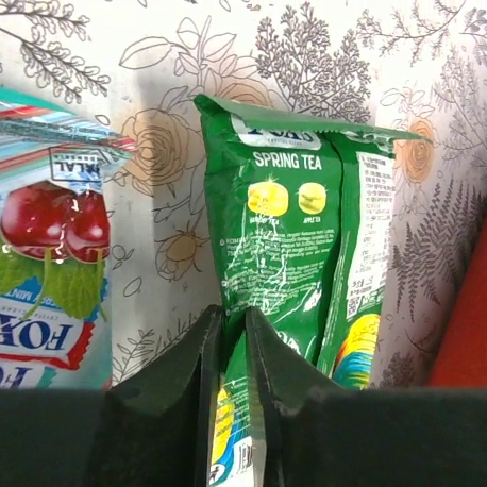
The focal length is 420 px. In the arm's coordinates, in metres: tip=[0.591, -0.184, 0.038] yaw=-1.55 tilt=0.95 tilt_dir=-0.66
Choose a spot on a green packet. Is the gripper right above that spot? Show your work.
Green packet: pixel (299, 185)
Where the gripper would land: (194, 299)
Error right in the picture ≈ 0.018 m
Error up in the picture ≈ 0.045 m
Picture right, in the arm's axes = (cos(yaw), sin(yaw)) = (cos(-1.55), sin(-1.55)) = (0.021, -1.000)
Picture up, in the arm's axes = (-sin(yaw), cos(yaw)) = (1.000, 0.021)
Move = error right × picture right + error up × picture up = 0.018 × (0.021, -1.000) + 0.045 × (1.000, 0.021) = (0.045, -0.017) m
Goal = tip + move = (0.591, -0.184) + (0.045, -0.017) = (0.636, -0.201) m
Length of the move = √(0.045² + (-0.017)²) = 0.048 m
Lined up (within 0.02 m)? 0.048 ≥ 0.02, so no
